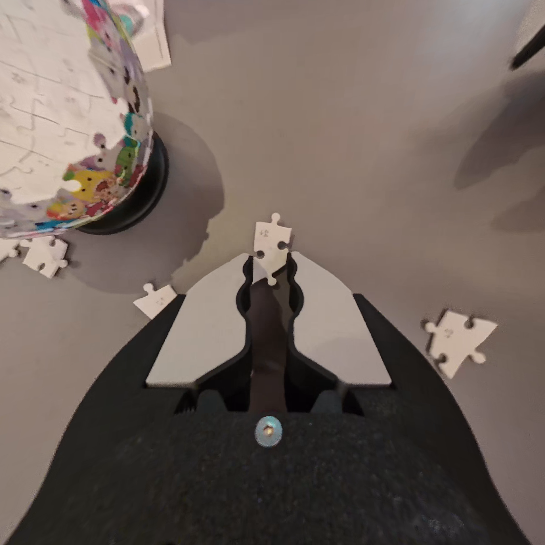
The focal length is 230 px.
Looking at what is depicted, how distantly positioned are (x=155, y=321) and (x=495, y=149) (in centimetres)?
21.7

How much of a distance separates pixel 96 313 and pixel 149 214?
7.6 cm

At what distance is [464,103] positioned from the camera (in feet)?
0.50

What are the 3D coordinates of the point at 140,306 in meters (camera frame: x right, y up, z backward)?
(-0.086, -0.022, -0.149)

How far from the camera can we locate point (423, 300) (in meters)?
0.14

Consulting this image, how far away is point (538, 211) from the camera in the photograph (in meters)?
0.14

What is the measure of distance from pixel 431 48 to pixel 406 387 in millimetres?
222

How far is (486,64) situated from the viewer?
0.15m

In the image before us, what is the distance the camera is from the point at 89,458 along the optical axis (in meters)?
0.05

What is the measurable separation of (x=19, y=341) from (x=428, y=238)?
0.916ft

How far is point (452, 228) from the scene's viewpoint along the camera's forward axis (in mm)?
142

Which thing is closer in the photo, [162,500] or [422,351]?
[162,500]

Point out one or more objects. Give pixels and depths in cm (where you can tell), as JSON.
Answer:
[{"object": "half-built puzzle ball", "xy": [88, 147], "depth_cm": 9.0}, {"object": "black ring stand", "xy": [147, 200]}]

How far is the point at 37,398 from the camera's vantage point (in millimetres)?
150

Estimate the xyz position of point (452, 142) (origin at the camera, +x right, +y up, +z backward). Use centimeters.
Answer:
(11.7, 8.4, -14.9)

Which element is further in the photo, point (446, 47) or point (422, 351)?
point (446, 47)

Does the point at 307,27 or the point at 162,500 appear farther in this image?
the point at 307,27

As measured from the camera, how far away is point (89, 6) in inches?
3.15
